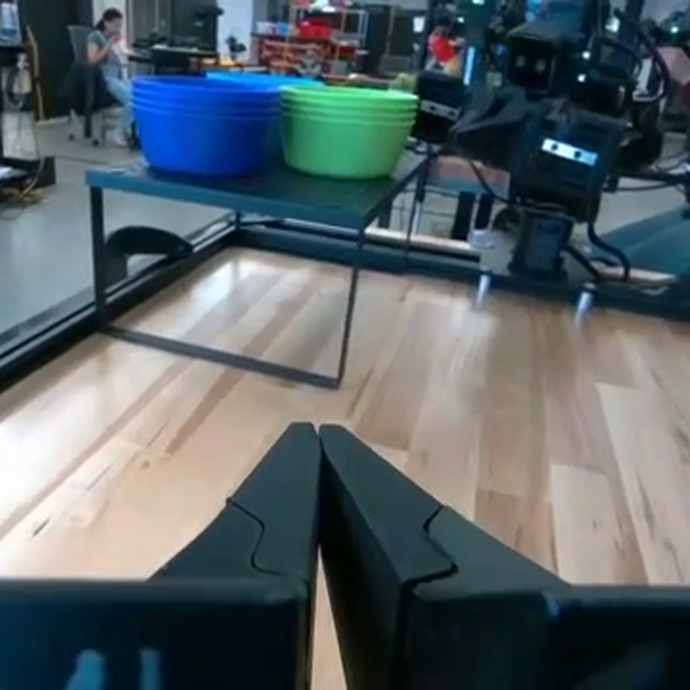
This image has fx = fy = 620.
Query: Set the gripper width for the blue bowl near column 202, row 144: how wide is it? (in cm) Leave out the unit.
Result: 4.4
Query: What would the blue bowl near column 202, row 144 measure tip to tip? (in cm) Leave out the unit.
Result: 10.5
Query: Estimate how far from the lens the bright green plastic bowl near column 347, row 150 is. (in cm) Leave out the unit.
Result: 49.1
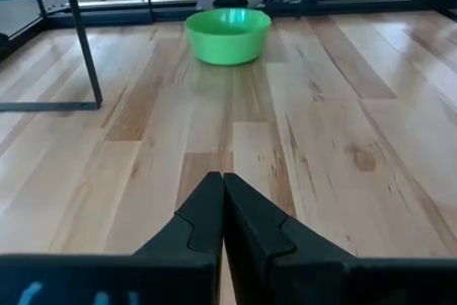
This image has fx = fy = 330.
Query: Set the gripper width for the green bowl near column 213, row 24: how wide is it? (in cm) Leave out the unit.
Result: 10.5
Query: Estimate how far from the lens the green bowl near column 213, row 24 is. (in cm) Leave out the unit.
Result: 49.7
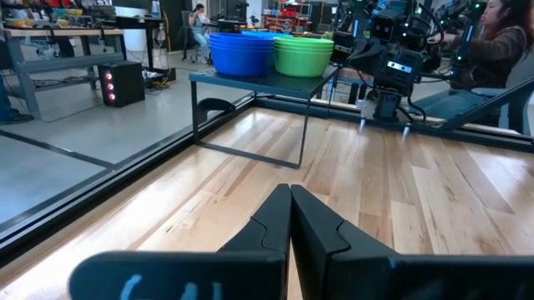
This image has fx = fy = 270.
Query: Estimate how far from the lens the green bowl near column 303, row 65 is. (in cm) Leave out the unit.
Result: 49.1
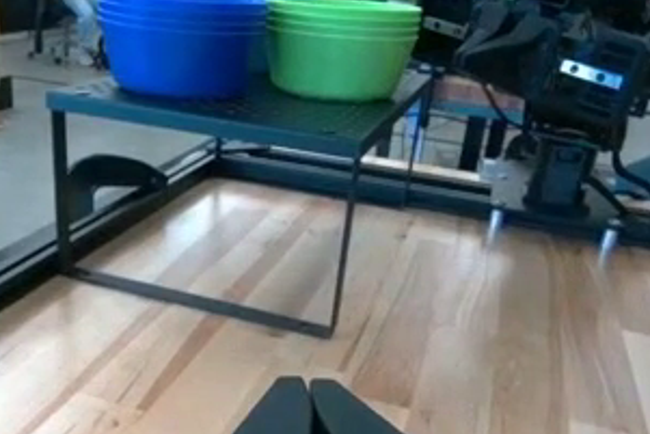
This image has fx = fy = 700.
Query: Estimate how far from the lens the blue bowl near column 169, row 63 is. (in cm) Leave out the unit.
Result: 44.9
